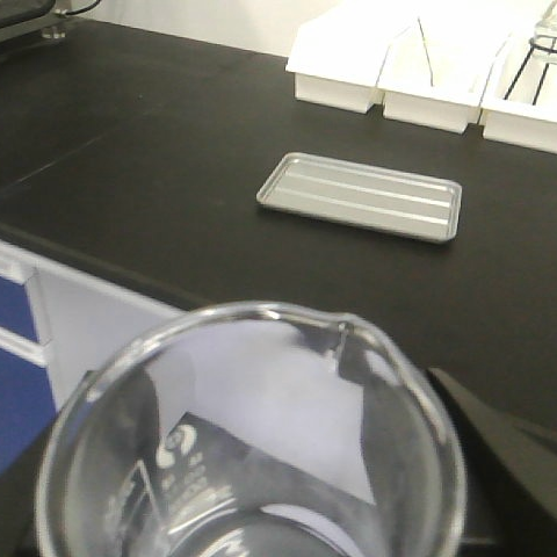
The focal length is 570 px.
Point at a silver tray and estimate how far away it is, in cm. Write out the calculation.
Pixel: (404, 203)
Edge pixels: (268, 178), (457, 214)
Size in the image = sqrt((457 - 268)^2 + (214 - 178)^2) = 192 px
Actual size: about 23.6 cm
Depth = focal length * actual size / size in the image = 570 * 23.6 / 192 = 70.1 cm
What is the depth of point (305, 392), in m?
0.117
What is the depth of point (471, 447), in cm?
9.7
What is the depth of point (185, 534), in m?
0.115
